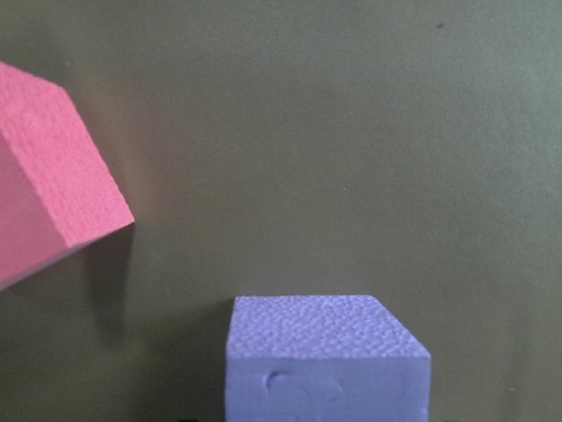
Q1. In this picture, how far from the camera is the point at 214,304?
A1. About 174 mm.

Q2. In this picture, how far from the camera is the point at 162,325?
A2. About 173 mm.

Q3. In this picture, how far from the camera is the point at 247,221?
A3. About 172 mm.

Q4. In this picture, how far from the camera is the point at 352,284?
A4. About 178 mm.

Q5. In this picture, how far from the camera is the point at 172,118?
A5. About 167 mm.

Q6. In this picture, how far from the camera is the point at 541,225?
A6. About 181 mm.

